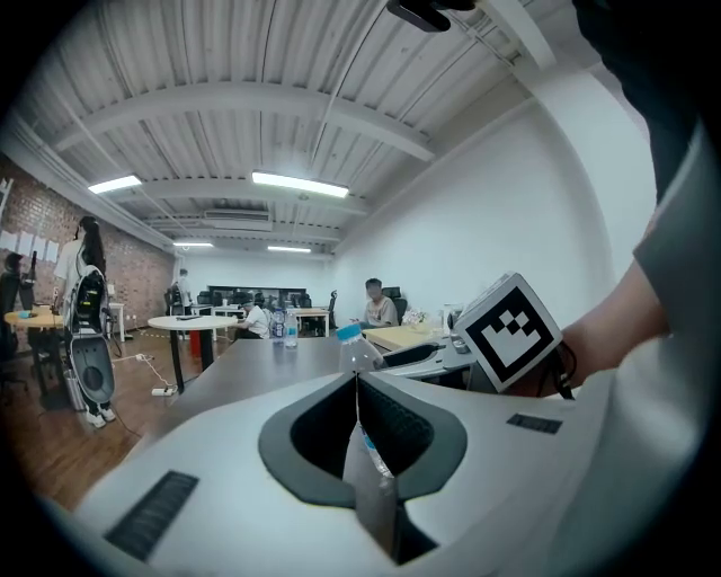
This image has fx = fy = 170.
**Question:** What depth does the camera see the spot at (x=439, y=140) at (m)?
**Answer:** 1.609 m

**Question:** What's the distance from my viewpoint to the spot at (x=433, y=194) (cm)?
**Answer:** 199.2 cm

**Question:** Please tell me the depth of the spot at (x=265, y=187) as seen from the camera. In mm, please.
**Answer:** 2537 mm

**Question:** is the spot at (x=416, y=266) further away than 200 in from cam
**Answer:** no

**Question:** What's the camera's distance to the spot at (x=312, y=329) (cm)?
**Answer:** 442.6 cm

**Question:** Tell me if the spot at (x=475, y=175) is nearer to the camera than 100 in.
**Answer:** yes

